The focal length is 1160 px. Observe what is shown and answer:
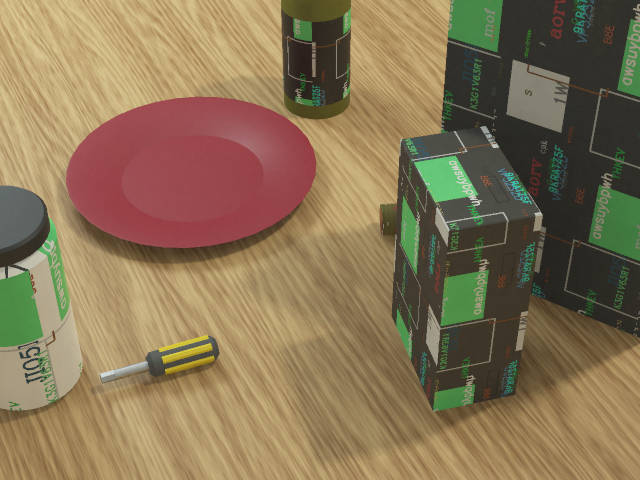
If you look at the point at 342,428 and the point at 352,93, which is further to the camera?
the point at 352,93

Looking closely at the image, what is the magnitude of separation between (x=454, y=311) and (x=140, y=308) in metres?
0.266

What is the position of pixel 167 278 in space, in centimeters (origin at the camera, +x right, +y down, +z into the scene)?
(-12.0, 3.0, 91.6)

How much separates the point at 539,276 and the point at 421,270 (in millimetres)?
146

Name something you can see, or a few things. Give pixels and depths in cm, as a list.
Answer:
- box [462, 265]: 72.3 cm

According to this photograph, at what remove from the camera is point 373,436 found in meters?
0.793

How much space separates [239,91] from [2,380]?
1.413 feet

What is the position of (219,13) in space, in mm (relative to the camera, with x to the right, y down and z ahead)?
(-107, -240, 1230)

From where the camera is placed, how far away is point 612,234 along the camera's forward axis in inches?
32.34

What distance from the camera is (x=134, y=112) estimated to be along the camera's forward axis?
41.91 inches

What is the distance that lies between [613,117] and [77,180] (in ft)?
1.508

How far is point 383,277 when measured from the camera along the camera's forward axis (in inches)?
36.02

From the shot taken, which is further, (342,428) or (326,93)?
(326,93)

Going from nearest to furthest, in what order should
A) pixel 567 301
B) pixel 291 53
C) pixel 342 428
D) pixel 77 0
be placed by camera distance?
pixel 342 428
pixel 567 301
pixel 291 53
pixel 77 0

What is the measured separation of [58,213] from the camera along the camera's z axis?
3.208ft

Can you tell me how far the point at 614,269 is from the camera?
838 millimetres

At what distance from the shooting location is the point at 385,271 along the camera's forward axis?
3.019ft

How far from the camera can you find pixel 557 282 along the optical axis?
87.6 centimetres
